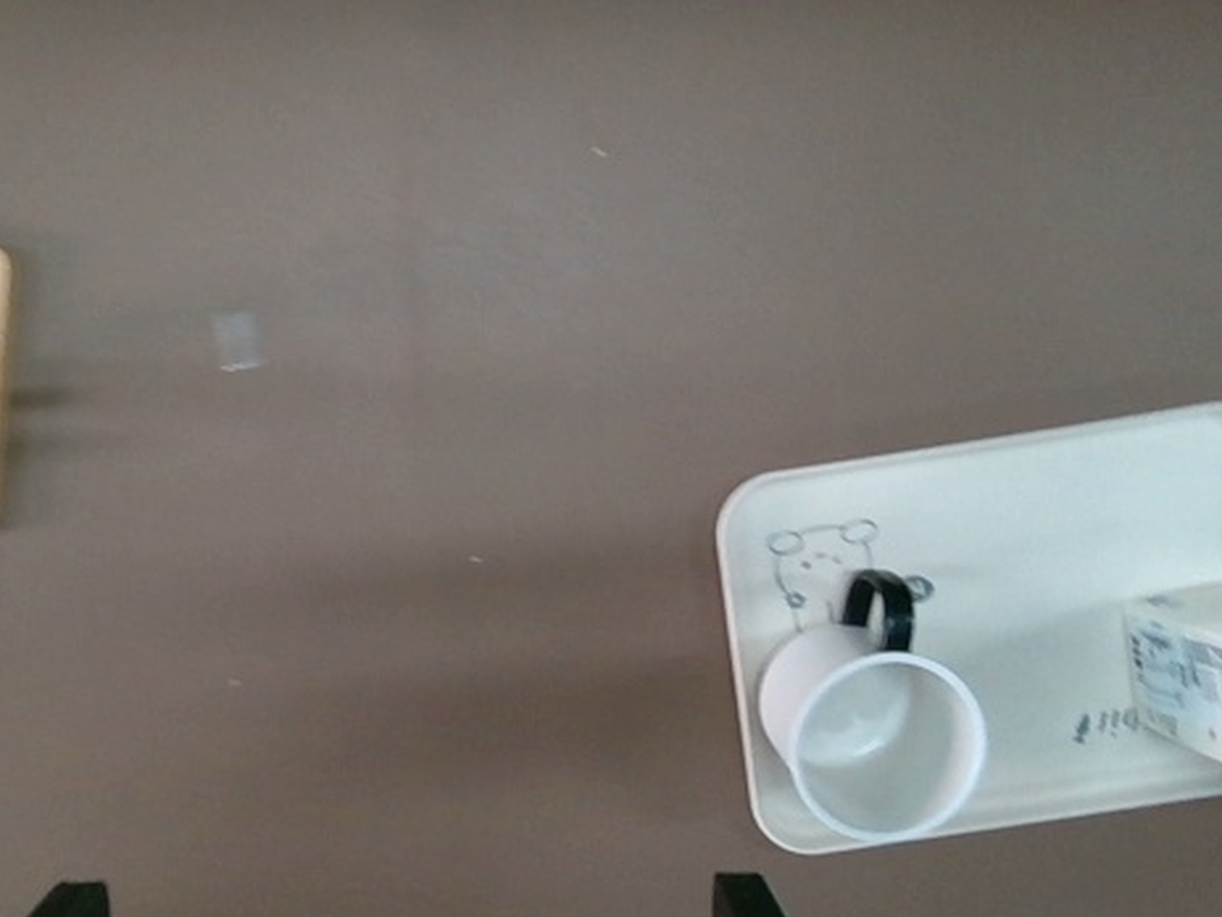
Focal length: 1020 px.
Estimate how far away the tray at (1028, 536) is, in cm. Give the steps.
Actual span ≈ 22.1 cm
Opposite edges: (987, 440), (1044, 820)
Span in pixels = √((1044 - 987)² + (820 - 440)²) = 384 px
Distance = focal length · actual span / span in pixels = 1020 · 22.1 / 384 = 58.7 cm
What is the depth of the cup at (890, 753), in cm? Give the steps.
Actual span ≈ 11.9 cm
Opposite edges: (815, 628), (935, 827)
Span in pixels = √((935 - 815)² + (827 - 628)²) = 232 px
Distance = focal length · actual span / span in pixels = 1020 · 11.9 / 232 = 52.3 cm
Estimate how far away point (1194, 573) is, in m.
0.564
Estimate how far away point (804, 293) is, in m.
0.548
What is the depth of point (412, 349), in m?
0.554
